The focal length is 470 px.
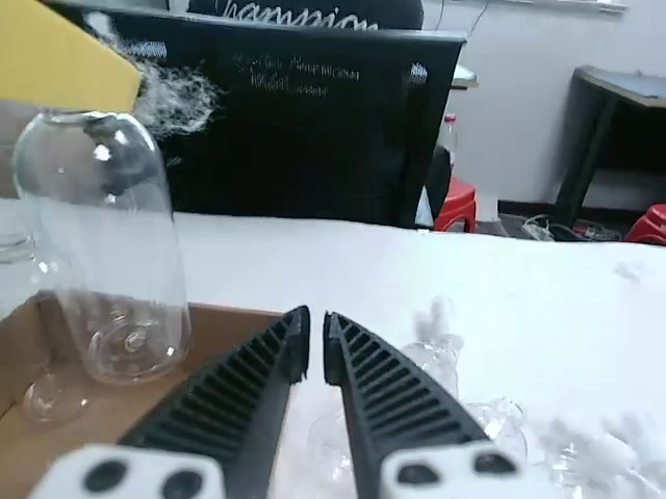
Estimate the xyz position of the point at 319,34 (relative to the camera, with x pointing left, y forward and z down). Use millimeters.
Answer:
(22, 505, -231)

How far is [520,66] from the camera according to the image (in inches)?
67.55

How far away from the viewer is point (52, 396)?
27.6 centimetres

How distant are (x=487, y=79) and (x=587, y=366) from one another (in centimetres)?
161.4

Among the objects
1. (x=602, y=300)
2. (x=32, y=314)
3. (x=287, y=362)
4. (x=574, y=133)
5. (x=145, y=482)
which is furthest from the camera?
(x=574, y=133)

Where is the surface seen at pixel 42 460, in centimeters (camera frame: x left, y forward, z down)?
(15.5, 24.4, 10.9)

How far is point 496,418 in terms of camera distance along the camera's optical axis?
0.299 m

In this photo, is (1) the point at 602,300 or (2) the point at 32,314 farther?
(1) the point at 602,300

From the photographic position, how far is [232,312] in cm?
27.2

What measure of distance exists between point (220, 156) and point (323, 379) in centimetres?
38.7

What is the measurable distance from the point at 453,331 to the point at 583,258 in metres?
0.217

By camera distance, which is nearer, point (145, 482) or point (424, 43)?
point (145, 482)

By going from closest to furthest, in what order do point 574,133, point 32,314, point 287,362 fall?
1. point 287,362
2. point 32,314
3. point 574,133

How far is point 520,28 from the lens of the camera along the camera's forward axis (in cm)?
165.2

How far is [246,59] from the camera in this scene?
1.701 feet

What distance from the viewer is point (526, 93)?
1.761 m

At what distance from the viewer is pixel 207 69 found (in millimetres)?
523

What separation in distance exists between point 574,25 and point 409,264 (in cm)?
161.5

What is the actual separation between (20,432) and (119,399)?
0.051 metres

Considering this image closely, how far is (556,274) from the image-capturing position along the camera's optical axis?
1.522ft

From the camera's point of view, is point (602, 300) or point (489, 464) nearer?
point (489, 464)

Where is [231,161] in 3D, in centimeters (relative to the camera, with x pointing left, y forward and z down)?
(14.3, 61.9, -11.7)

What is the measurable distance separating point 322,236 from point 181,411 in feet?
1.328
